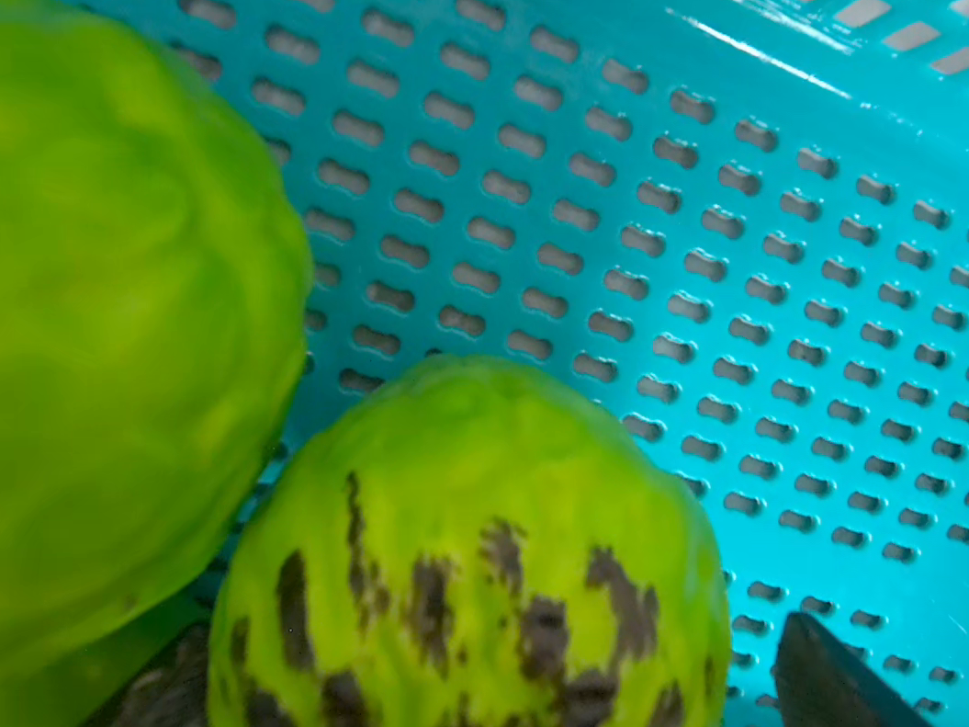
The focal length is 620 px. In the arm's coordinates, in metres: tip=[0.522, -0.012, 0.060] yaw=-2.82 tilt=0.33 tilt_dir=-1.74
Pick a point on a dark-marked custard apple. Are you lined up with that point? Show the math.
Dark-marked custard apple: pixel (469, 563)
Going straight down, the gripper lands at: (476, 517)
Error right in the picture: about -0.008 m
Error up in the picture: about 0.031 m, ignoring height (the point only appears below the landing spot because of the viewpoint)
Picture right, in the arm's axes = (cos(yaw), sin(yaw)) = (cos(-2.82), sin(-2.82)) = (-0.949, -0.316)
Picture up, in the arm's axes = (-sin(yaw), cos(yaw)) = (0.316, -0.949)
Move = error right * picture right + error up * picture up = -0.008 * (-0.949, -0.316) + 0.031 * (0.316, -0.949) = (0.017, -0.027) m
Goal = tip + move = (0.522, -0.012) + (0.017, -0.027) = (0.539, -0.039) m
Distance to move = sqrt(0.017^2 + (-0.027)^2) = 0.032 m
Lined up (within 0.02 m)? 0.032 >= 0.02, so no
